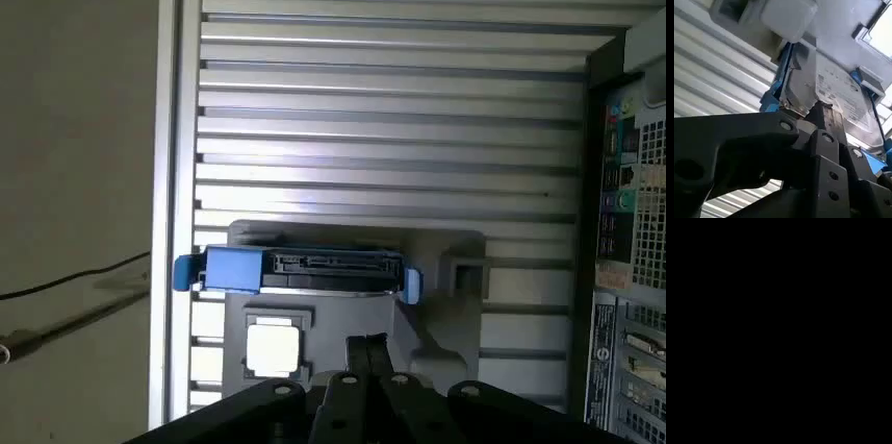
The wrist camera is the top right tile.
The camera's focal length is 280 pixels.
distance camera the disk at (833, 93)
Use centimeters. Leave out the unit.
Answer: 25
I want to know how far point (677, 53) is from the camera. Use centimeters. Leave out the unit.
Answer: 36
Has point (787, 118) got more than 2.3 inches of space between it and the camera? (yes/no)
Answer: yes
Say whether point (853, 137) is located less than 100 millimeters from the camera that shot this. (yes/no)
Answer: no
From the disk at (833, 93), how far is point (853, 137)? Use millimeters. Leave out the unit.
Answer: 52
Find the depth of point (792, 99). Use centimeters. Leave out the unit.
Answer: 20
